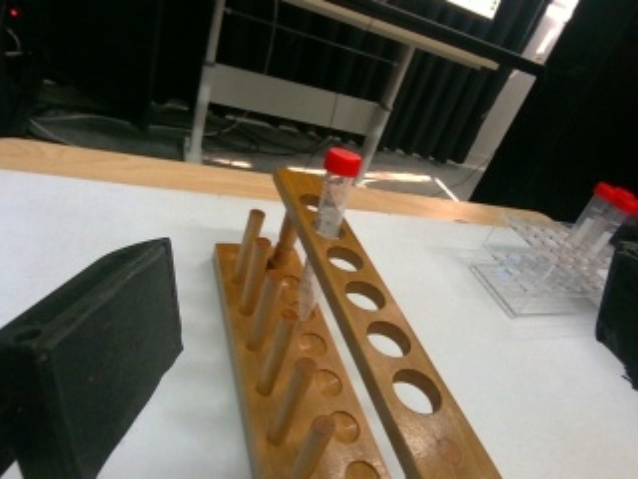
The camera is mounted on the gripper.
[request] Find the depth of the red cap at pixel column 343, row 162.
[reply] 0.25 meters
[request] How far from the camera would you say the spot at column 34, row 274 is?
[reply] 0.29 meters
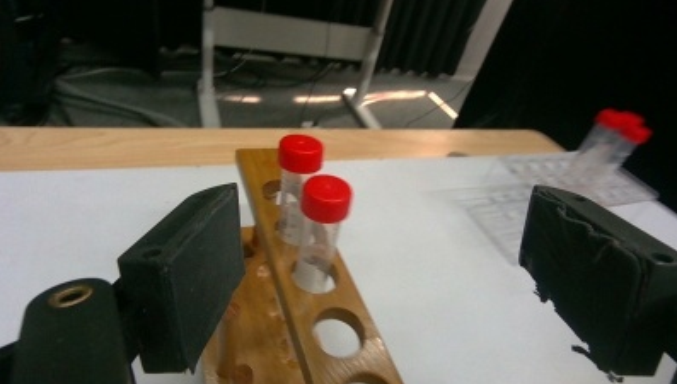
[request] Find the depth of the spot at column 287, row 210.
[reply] 0.18 meters
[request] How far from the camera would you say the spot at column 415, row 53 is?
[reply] 2.43 meters
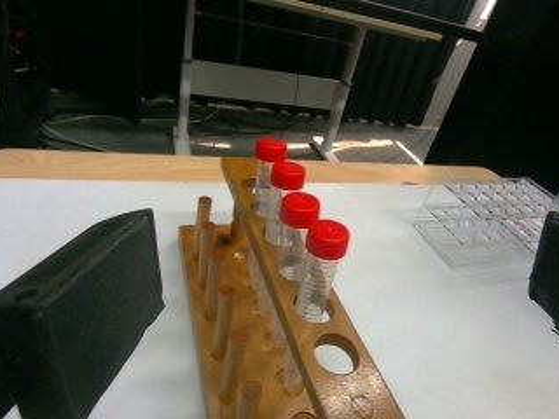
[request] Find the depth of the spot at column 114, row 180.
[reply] 0.45 meters
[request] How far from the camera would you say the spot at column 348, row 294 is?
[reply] 0.34 meters
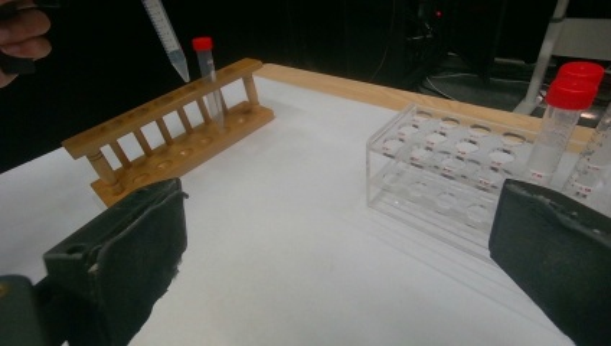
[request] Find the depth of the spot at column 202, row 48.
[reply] 0.35 meters
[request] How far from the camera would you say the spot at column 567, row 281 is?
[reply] 0.07 meters
